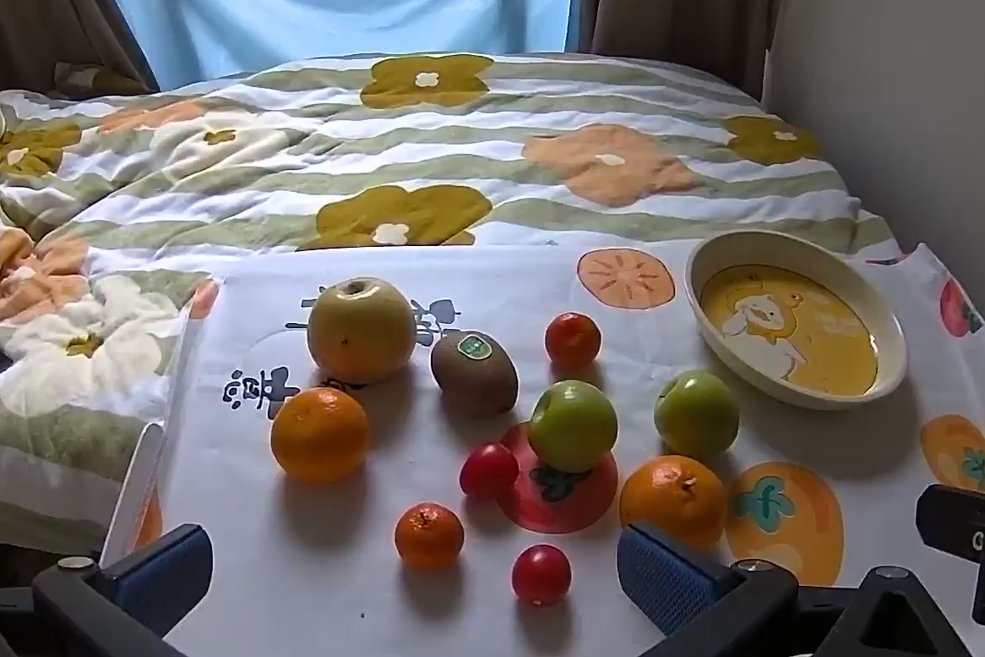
Q1. Regardless of distance from the camera, which is larger, the kiwi at (474,369) or the red tomato at (540,580)?
A1. kiwi

Q2. Relative to where the kiwi at (474,369) is in the frame, is the red tomato at (540,580) up or down?
A2. down

